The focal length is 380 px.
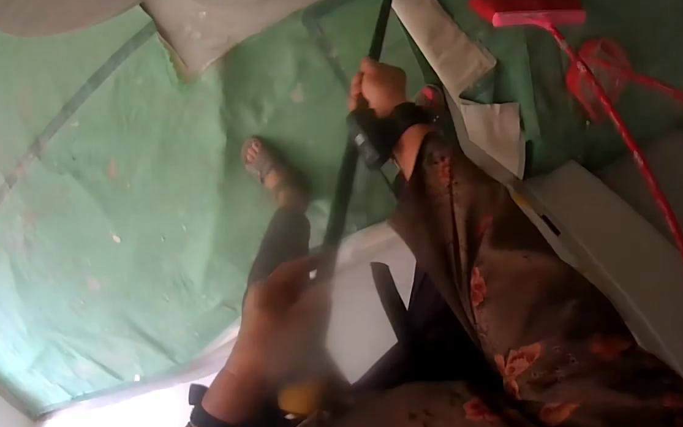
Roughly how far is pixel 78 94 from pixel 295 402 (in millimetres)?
1010

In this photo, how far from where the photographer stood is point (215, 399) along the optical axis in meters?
0.280

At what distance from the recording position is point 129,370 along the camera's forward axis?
152.3cm

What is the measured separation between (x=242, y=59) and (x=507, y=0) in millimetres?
690

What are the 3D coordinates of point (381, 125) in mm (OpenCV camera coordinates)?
(46, -101, 425)

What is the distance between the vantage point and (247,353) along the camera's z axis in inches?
11.62

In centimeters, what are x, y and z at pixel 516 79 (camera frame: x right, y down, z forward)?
(49.2, -37.8, 93.3)

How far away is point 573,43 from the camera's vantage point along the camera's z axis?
0.857 m

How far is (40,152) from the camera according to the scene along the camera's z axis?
34.99 inches

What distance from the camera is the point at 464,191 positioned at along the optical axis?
0.338 metres

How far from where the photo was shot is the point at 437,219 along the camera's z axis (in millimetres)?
346

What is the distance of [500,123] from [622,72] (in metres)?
0.526

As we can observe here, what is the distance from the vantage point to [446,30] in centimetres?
86.3

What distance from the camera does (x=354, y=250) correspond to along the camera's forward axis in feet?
3.391

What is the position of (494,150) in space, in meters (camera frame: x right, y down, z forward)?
(0.438, -0.182, 1.011)
